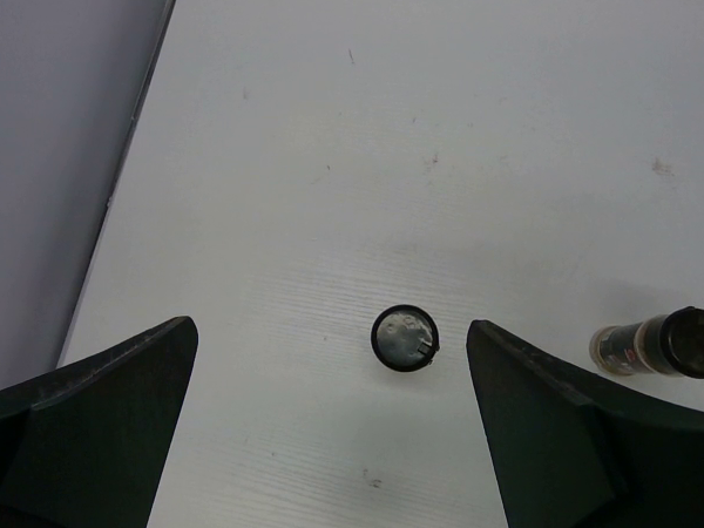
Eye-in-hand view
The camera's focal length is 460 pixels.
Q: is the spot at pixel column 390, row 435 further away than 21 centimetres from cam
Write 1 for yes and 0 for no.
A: 1
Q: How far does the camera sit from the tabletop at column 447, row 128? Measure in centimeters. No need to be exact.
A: 42 centimetres
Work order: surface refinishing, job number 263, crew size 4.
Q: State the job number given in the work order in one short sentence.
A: The job number is 263.
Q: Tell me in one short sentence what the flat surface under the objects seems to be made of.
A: It seems to be made of white-painted or laminated wood.
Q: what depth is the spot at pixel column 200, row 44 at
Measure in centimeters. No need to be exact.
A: 46 centimetres
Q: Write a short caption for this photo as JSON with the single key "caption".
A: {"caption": "A gripper above a scuffed white surface with a round black-rimmed object and a small container"}
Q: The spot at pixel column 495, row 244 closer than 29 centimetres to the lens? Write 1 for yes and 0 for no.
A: 0
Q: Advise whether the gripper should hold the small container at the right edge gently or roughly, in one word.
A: Gently
